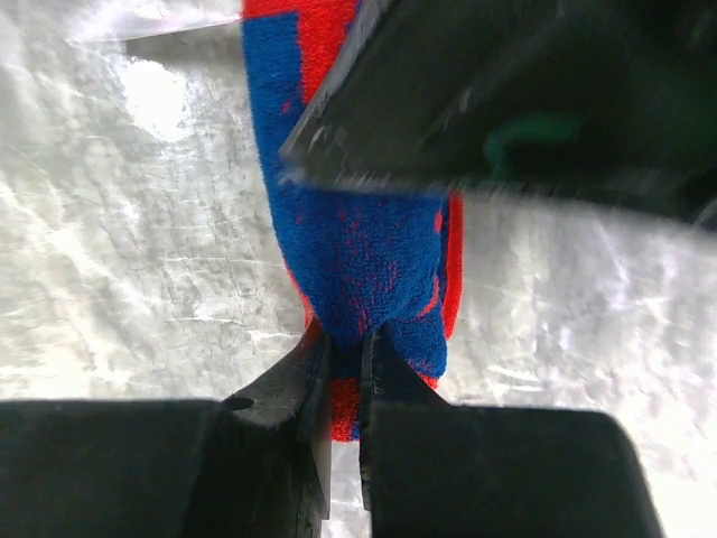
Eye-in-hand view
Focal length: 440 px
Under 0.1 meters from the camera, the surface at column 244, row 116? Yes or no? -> no
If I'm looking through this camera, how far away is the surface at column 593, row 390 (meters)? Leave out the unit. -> 0.206
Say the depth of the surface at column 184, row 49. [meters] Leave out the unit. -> 0.139
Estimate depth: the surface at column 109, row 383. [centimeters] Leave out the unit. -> 16.5
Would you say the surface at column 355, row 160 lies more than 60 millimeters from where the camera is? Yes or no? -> yes
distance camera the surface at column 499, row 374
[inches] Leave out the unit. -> 7.6
